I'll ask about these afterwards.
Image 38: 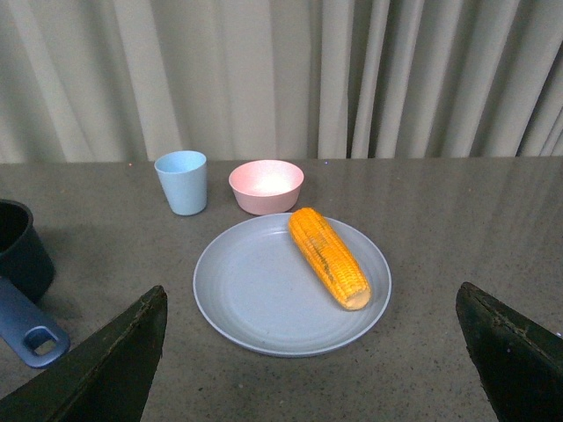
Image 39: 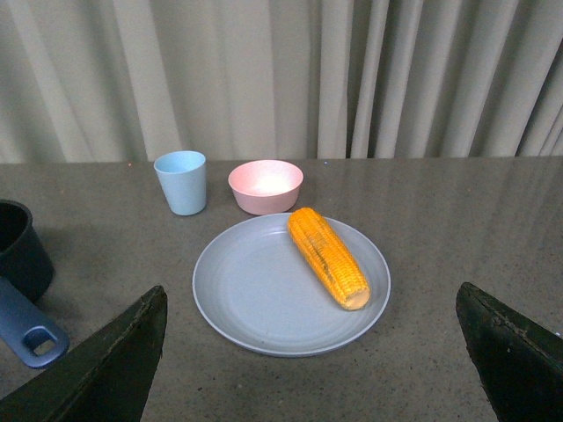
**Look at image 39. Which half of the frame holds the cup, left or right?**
Left

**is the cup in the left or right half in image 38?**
Left

